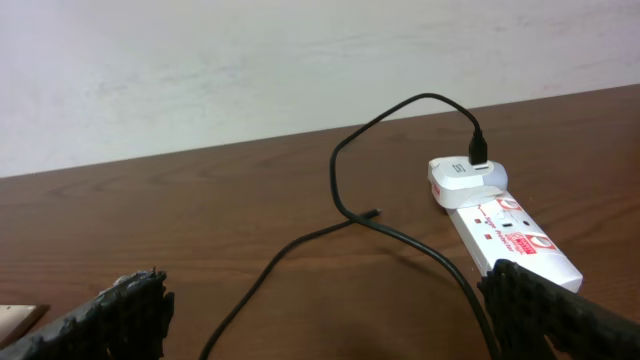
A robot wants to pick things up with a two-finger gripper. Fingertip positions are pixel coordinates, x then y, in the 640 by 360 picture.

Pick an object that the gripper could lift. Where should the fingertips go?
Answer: [[395, 242], [396, 263]]

